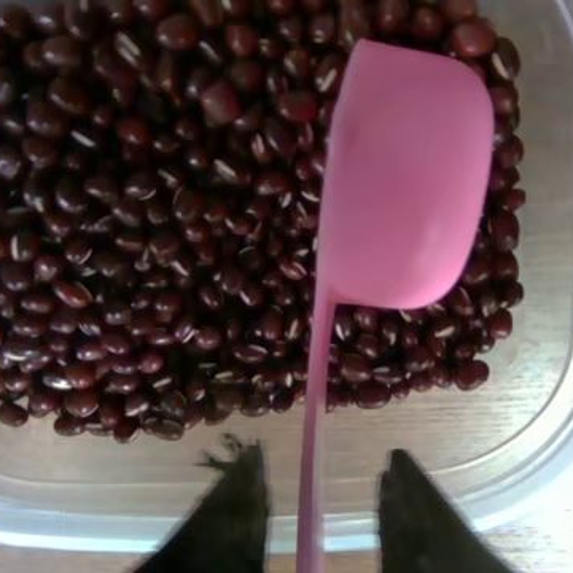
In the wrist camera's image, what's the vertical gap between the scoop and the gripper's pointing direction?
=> up by 57 mm
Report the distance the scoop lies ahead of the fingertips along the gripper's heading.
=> 18 mm
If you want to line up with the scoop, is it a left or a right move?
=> right
